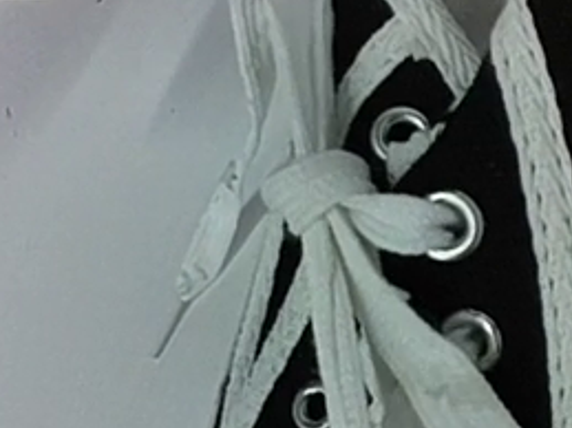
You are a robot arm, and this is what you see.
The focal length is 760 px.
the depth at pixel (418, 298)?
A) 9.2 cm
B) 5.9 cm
A) 9.2 cm

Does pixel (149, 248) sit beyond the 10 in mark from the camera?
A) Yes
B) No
B) No

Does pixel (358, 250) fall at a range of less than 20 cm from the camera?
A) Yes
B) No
A) Yes

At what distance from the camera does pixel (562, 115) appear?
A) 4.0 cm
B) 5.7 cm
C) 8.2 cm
C) 8.2 cm

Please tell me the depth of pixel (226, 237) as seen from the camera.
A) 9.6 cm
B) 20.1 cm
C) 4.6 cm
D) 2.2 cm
B) 20.1 cm

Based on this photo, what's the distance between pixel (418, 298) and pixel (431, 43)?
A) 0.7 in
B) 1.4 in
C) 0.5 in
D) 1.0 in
B) 1.4 in

